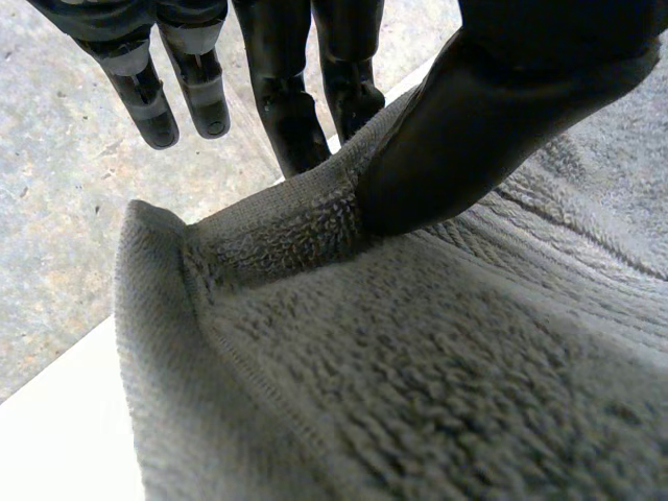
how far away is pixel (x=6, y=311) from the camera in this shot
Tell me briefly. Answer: Looks like 0.410 meters.
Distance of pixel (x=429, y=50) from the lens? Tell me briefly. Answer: Looks like 0.700 meters.
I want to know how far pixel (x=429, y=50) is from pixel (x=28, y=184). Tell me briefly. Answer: I get 0.620 meters.
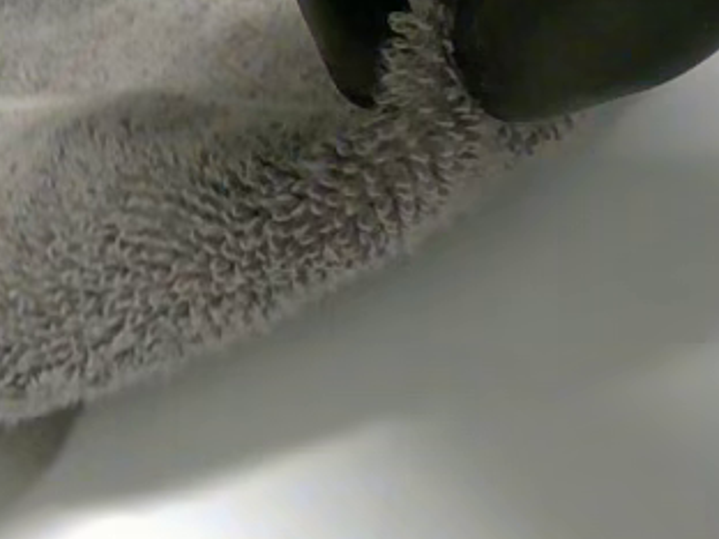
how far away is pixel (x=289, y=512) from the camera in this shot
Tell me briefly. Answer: Looks like 0.257 meters.
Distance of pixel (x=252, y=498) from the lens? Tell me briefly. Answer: Looks like 0.264 meters.
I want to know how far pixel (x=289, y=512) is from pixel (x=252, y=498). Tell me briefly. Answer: I get 0.013 meters.
